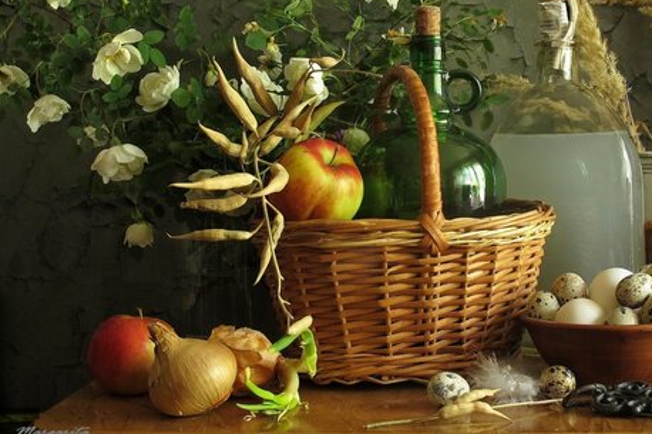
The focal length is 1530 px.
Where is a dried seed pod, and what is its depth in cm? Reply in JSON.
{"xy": [215, 235], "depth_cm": 132.1}
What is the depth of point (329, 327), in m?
1.386
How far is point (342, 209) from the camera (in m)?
1.387
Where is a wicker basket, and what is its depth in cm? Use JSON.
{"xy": [413, 278], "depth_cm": 136.5}
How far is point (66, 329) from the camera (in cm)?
177.5
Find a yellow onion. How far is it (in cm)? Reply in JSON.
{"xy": [188, 373], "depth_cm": 128.3}
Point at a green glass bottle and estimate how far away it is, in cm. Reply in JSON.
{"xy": [454, 145], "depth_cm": 144.3}
